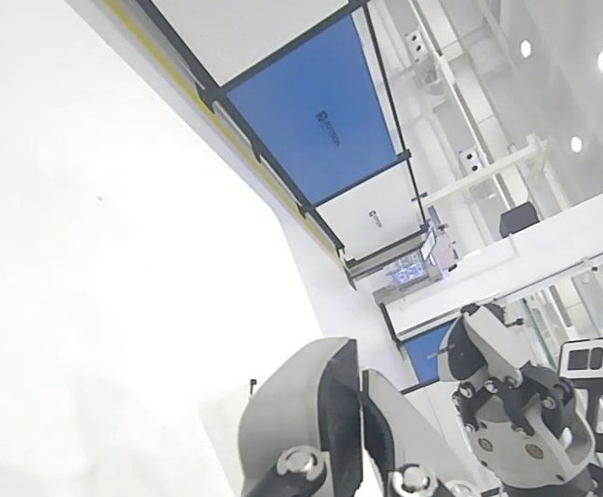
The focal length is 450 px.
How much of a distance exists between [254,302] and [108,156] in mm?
204

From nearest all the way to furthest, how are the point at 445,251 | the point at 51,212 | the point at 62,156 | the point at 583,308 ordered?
the point at 51,212
the point at 62,156
the point at 445,251
the point at 583,308

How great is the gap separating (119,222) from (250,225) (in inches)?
10.85

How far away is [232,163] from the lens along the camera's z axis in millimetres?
2189

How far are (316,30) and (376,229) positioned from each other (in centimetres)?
174.5

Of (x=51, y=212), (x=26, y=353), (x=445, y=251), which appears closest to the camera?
(x=26, y=353)

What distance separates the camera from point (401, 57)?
16.413 ft

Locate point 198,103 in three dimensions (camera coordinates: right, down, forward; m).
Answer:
(-0.429, -0.589, 2.115)

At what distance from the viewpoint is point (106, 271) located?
30.9cm

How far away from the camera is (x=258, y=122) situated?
2.38m

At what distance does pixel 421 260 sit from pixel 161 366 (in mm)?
3882

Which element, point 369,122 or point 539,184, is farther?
point 539,184

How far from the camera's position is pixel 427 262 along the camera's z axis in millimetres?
3978

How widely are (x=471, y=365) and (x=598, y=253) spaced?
3.44m

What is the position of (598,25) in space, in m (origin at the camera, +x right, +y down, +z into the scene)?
(2.296, -1.694, 3.510)

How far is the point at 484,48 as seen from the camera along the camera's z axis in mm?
5098

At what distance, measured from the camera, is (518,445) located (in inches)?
8.70

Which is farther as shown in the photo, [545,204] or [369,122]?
[545,204]

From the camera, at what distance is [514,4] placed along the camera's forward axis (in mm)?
4543

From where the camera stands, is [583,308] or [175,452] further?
[583,308]

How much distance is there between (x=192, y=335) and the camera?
357 millimetres

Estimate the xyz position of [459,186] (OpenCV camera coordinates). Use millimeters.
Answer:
(1694, -645, 4630)

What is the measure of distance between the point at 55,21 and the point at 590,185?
461.1 cm
